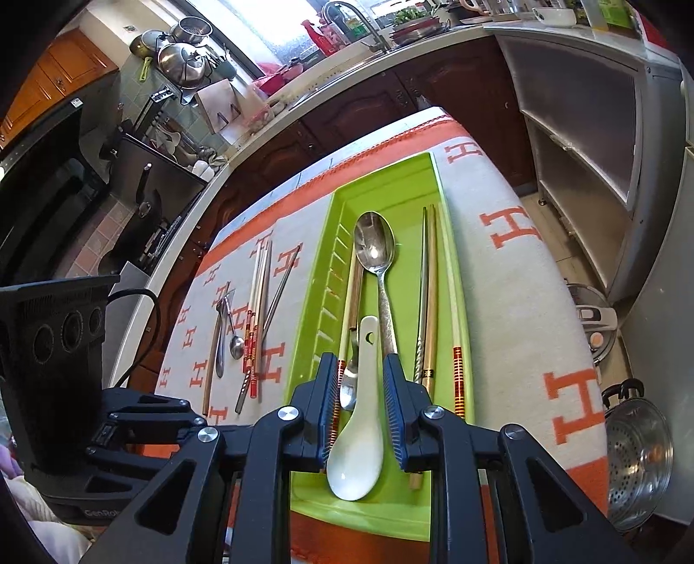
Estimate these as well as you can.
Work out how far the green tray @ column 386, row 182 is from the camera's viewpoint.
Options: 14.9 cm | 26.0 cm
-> 26.0 cm
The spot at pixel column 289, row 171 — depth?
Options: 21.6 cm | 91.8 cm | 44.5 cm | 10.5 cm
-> 91.8 cm
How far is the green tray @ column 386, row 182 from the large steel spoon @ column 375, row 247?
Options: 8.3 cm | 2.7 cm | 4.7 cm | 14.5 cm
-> 8.3 cm
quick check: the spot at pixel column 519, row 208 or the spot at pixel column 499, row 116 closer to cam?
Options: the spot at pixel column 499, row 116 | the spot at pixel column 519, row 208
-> the spot at pixel column 519, row 208
